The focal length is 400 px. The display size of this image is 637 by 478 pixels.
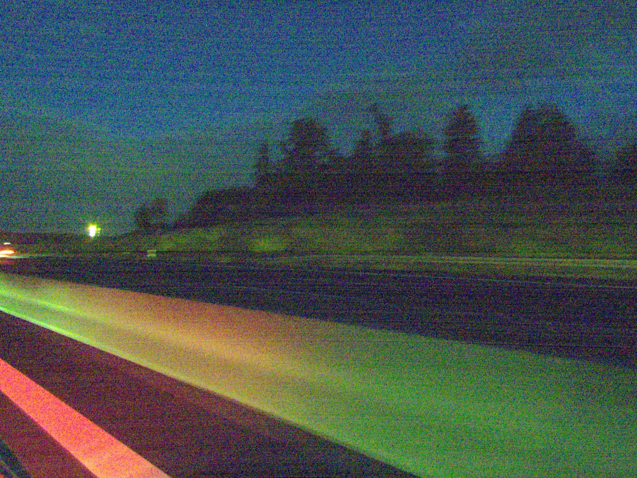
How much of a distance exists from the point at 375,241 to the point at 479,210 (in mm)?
7439

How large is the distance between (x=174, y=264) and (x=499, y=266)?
22594 millimetres

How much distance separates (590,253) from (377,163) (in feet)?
135

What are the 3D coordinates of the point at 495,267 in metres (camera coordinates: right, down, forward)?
(9.54, 1.47, 21.94)

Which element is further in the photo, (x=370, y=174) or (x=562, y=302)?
(x=370, y=174)

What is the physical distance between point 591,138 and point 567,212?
95.7 feet

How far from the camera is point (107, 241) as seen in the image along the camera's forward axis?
6126 centimetres

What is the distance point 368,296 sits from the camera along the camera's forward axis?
1170 cm

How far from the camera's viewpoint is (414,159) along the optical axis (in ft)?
164

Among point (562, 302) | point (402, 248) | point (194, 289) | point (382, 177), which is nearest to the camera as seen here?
point (562, 302)

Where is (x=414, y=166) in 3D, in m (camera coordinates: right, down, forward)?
(12.00, -8.91, 50.61)

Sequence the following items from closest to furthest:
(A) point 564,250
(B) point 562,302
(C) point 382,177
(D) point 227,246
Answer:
1. (B) point 562,302
2. (A) point 564,250
3. (D) point 227,246
4. (C) point 382,177

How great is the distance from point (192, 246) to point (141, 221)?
3027cm

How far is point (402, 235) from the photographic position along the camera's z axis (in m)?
28.9

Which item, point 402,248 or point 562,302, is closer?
point 562,302

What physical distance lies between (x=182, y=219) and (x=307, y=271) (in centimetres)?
4972

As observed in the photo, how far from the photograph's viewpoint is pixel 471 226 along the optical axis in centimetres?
2677

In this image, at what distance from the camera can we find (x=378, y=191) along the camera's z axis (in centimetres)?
4981

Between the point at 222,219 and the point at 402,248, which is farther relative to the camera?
the point at 222,219

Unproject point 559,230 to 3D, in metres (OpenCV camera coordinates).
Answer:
(13.56, -0.50, 23.02)

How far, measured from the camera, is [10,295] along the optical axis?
8.74 metres

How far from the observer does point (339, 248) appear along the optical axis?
3066 cm

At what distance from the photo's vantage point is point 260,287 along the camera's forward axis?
46.0 feet
